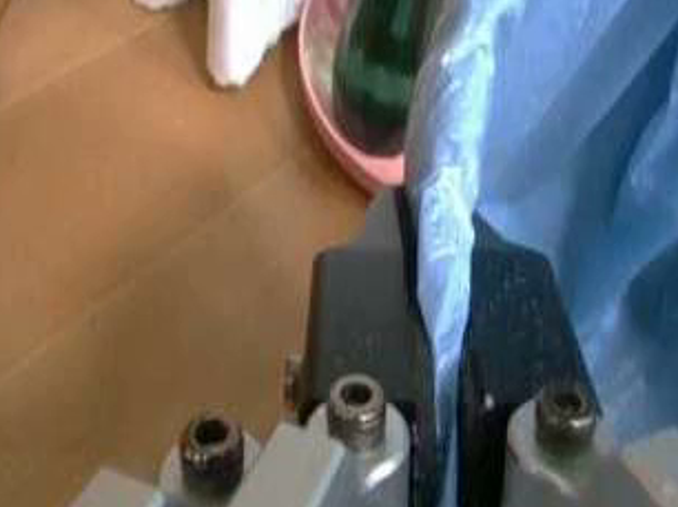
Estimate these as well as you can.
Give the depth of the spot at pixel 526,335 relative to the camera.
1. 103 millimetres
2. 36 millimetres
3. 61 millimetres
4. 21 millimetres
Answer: 1
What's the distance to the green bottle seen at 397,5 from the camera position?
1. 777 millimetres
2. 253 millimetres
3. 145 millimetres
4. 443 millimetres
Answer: 4
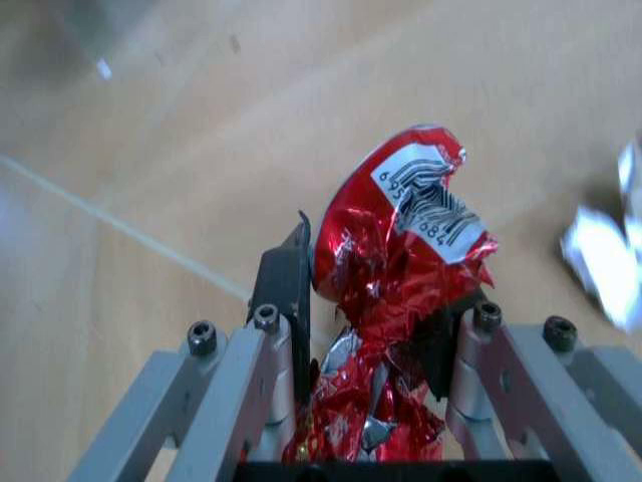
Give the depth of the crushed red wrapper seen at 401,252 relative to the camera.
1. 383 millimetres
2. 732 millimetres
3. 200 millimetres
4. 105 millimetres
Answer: 4
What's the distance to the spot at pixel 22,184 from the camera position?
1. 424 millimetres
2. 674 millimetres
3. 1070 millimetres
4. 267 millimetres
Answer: 4
